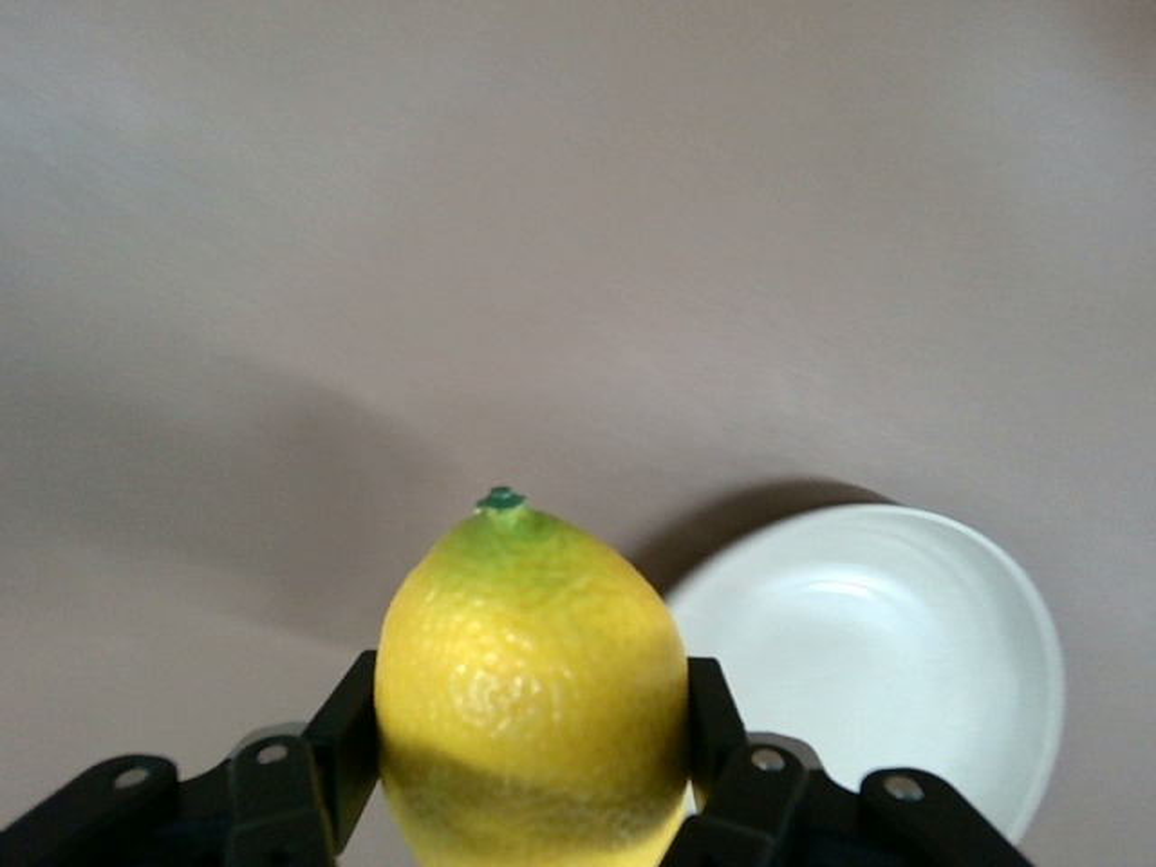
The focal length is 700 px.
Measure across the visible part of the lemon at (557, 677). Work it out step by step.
True span: about 5.9 cm
Edge pixels: (376, 677), (685, 677)
Span in pixels = 685 - 376 = 309 px
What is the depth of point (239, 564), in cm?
23.5
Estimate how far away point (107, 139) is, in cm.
20.6
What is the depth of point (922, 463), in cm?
28.0
